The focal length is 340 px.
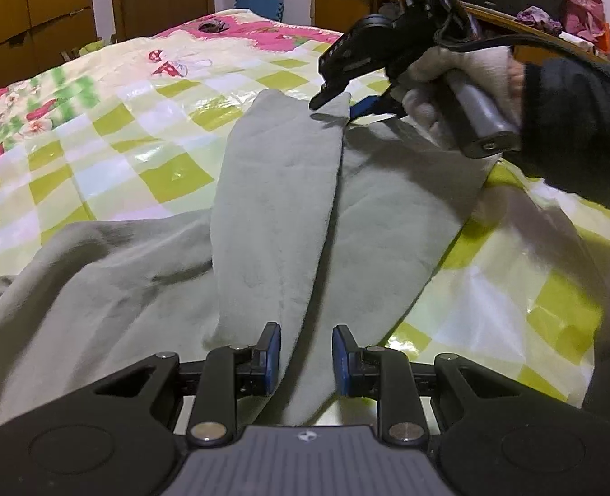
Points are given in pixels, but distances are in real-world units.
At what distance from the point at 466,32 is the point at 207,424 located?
29.3cm

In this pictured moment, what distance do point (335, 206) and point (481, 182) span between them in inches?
5.72

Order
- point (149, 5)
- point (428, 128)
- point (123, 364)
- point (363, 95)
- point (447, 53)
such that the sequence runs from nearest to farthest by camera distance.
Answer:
point (123, 364) < point (447, 53) < point (428, 128) < point (363, 95) < point (149, 5)

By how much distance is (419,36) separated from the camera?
22.5 centimetres

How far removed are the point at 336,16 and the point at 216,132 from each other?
1.38 m

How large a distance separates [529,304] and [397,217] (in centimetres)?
12.0

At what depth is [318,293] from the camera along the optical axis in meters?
0.20

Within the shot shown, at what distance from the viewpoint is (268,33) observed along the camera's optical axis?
803mm

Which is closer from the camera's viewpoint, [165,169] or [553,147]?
[553,147]

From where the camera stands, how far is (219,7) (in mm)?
2400

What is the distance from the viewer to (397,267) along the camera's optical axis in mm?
217

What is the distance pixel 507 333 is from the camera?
0.565 ft

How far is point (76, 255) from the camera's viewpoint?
0.17m

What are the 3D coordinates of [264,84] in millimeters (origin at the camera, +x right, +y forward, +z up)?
(-58, 440, 236)

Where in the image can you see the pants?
[286, 193]

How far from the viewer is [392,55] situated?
255 mm

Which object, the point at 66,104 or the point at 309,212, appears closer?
the point at 309,212

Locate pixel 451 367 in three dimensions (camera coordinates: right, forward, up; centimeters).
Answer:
(4.2, 8.6, -3.4)
